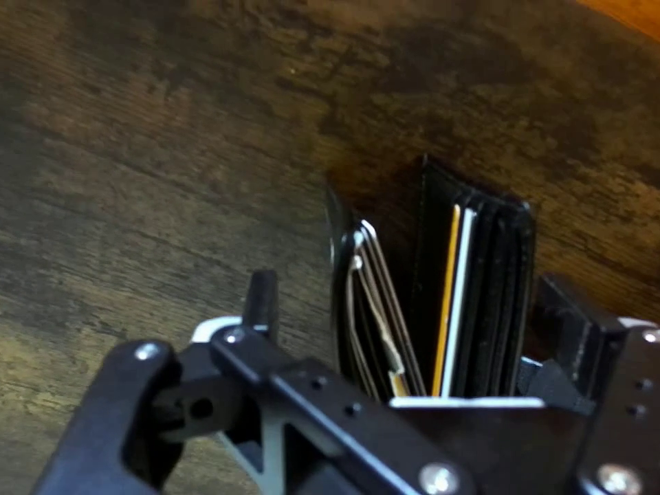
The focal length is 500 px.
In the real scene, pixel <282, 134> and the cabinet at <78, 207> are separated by 10 cm, point to point.
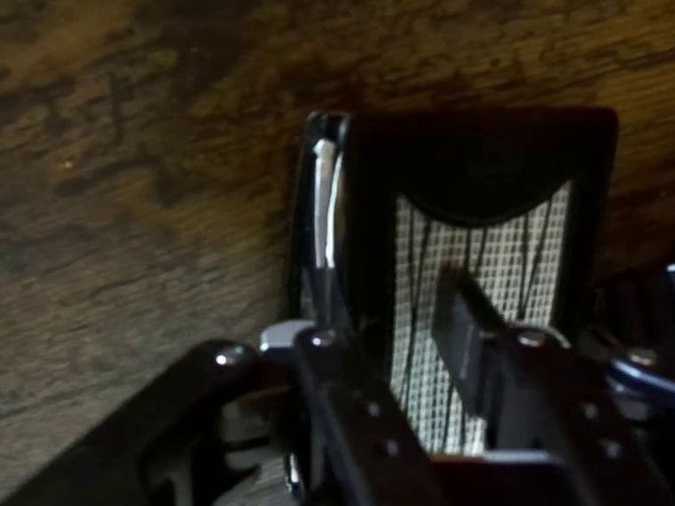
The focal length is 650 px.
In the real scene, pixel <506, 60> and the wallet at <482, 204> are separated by 5 cm, point to point.
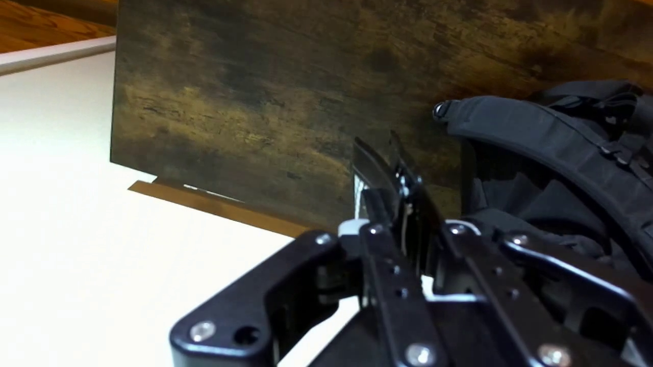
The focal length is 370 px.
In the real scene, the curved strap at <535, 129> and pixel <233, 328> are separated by 31 cm, point to point.
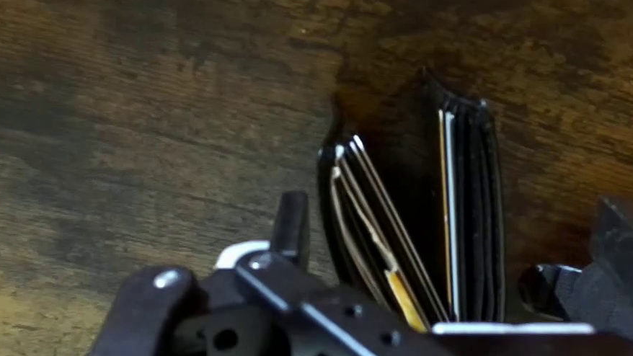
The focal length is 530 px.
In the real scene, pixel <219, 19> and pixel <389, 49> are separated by 8 cm, point to point.
